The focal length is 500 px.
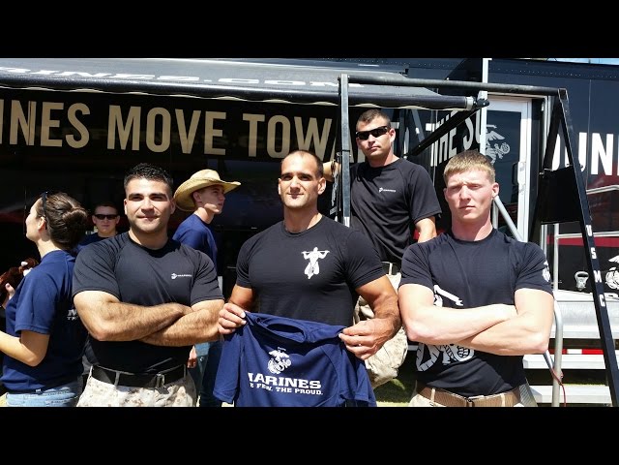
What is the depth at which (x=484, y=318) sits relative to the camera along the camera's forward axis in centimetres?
206

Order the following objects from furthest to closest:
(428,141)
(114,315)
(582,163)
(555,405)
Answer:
(582,163), (428,141), (555,405), (114,315)

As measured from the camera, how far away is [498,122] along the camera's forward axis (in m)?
5.25

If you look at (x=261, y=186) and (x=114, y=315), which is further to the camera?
(x=261, y=186)

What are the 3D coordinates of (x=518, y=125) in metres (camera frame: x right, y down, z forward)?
(2.24, -1.14, 5.30)

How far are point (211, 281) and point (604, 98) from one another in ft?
16.5

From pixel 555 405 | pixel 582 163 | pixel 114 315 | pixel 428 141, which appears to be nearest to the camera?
pixel 114 315

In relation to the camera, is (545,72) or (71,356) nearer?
(71,356)

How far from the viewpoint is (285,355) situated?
217 centimetres

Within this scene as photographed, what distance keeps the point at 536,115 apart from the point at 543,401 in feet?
10.2

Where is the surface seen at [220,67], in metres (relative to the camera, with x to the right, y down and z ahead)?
(-0.95, -1.74, 5.23)

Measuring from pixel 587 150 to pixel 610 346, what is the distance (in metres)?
3.45

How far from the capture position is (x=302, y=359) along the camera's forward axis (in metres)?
2.15

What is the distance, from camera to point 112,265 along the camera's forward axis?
2271mm

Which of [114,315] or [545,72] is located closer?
[114,315]

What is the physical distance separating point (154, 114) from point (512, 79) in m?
3.93

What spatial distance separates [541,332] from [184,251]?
5.45 feet

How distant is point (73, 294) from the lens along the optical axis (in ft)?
7.28

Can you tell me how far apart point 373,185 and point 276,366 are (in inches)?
59.5

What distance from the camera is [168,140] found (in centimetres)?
562

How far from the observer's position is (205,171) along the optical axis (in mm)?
3760

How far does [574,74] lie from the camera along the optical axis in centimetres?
532

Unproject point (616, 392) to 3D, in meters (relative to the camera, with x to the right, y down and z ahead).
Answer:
(1.60, 0.83, 2.57)
